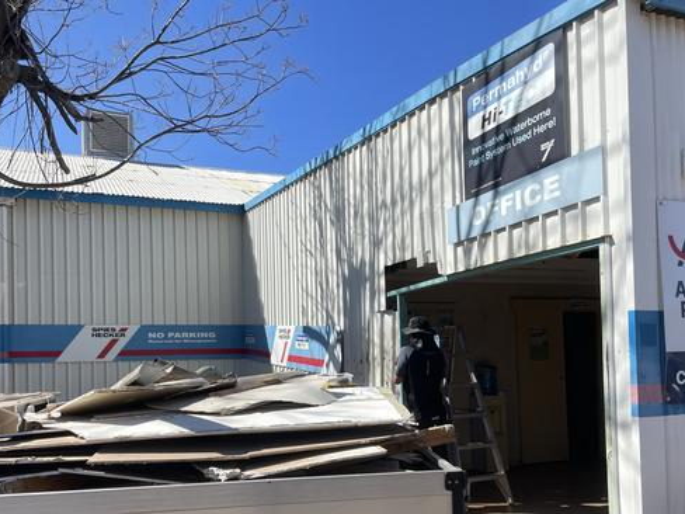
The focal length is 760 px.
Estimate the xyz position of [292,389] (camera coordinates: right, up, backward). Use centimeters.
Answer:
(-23, -61, -351)

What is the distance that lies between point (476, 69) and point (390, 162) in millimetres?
1786

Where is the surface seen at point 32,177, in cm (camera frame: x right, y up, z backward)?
(-525, 135, -1312)

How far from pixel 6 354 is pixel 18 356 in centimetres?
19

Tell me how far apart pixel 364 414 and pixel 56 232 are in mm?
10183

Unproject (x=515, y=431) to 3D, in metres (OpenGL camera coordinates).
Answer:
(2.41, -2.43, -10.58)

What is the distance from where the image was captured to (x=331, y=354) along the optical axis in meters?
9.70

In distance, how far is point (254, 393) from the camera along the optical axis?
340cm

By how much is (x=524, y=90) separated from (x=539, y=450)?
625 cm

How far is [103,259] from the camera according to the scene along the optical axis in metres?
12.3

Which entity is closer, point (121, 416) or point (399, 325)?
point (121, 416)

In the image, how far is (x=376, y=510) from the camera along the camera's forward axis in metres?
2.45

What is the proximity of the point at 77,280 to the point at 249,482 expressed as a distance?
10571 mm

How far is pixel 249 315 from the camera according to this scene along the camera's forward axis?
13.2 metres

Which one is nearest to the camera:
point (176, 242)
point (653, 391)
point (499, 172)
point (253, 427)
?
point (253, 427)

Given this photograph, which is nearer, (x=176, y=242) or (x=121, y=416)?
(x=121, y=416)

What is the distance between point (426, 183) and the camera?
7.64m

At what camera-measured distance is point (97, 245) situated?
12.3 metres

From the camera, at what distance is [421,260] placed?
770 cm

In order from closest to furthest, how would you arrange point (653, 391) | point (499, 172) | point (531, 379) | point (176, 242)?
point (653, 391), point (499, 172), point (531, 379), point (176, 242)

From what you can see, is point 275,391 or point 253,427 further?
point 275,391

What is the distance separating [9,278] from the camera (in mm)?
11742

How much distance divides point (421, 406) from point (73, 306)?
6724 millimetres
